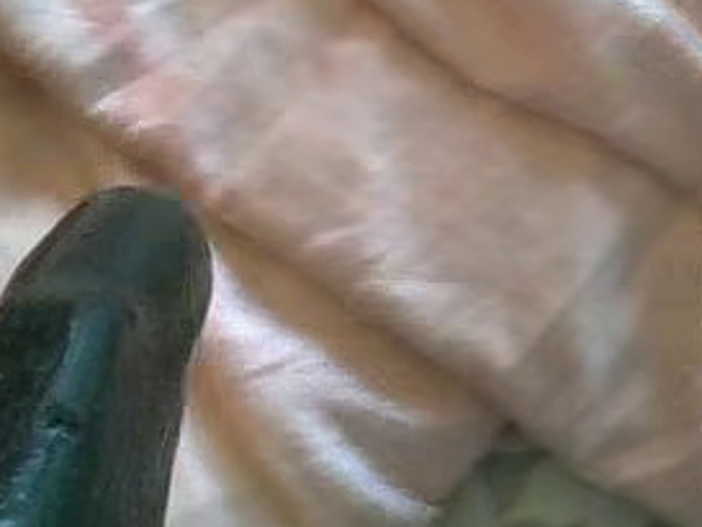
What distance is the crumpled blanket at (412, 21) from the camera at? ~0.205 metres
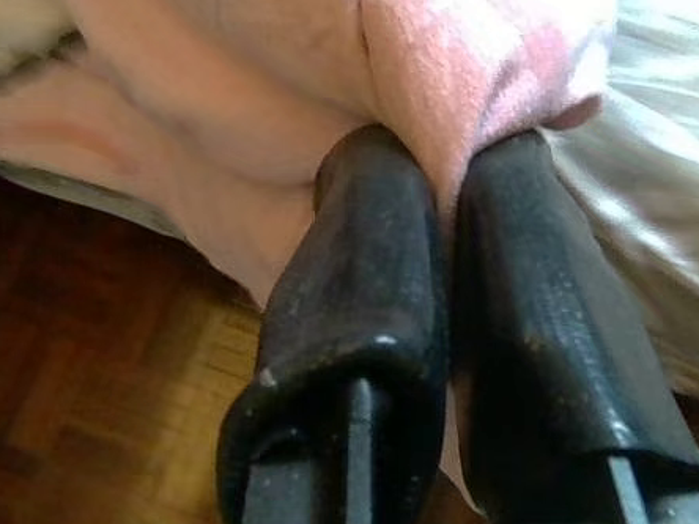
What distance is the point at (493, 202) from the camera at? ~0.062 metres
